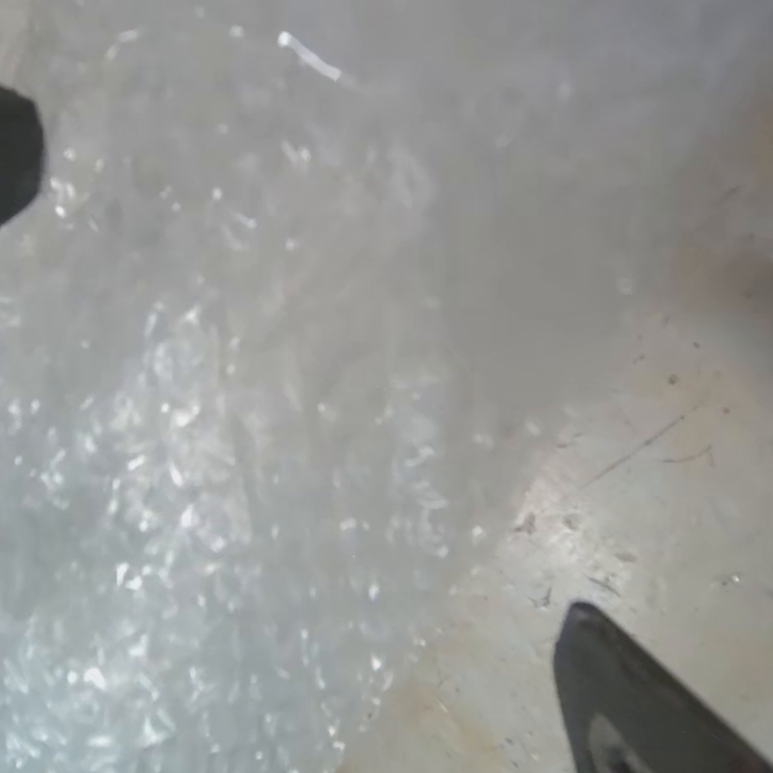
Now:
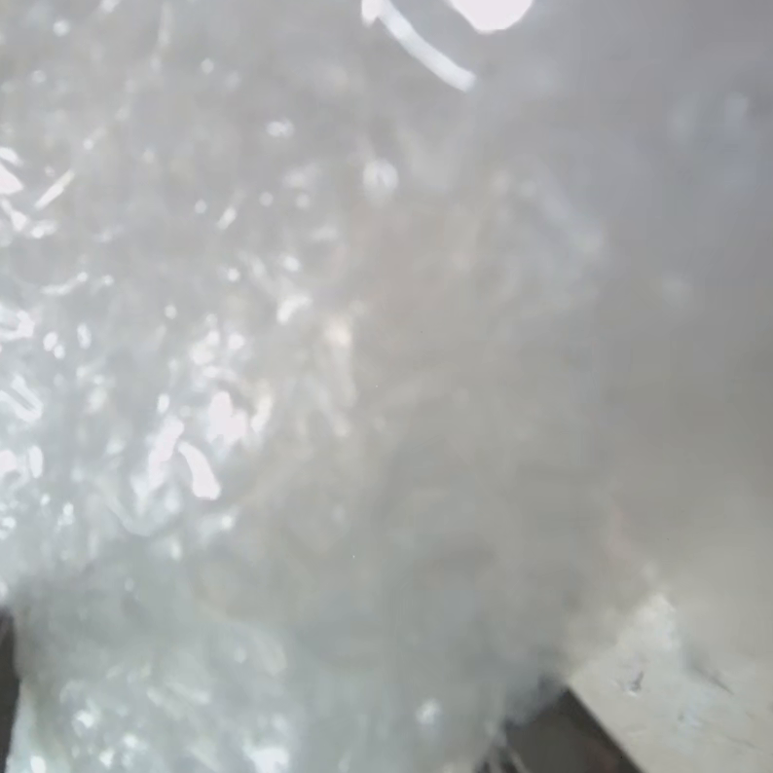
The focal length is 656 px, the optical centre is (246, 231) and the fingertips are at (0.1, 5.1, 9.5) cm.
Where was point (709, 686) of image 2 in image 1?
[602, 592]
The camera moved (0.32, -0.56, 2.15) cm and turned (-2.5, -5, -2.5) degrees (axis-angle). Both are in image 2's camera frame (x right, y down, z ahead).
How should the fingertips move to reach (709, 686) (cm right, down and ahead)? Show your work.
In image 1: (602, 592)
Lens distortion: small
Without the rotation = (602, 592) rotated by (2.5, 5, 2.5) degrees = (654, 590)
Disparity in y = 590 - 686 = -96 px
Pixels from centre = 590 - 231 = 359 px
Depth = (focal length * move down - pixels from centre * move ahead) / disparity = (656 * (-0.56) - 359 * 2.15) / (-96) = (-367.36 - 771.85) / (-96) = -1139.21 / (-96) = 11.9 cm
Right of the camera ≈ 8.4 cm
Down from the camera ≈ 7.7 cm
Offset = (right, down, depth) - fingertips = (8.4, 7.7, 11.9) - (0.1, 5.1, 9.5) = (8.3, 2.6, 2.4) cm
Between the fingers? no
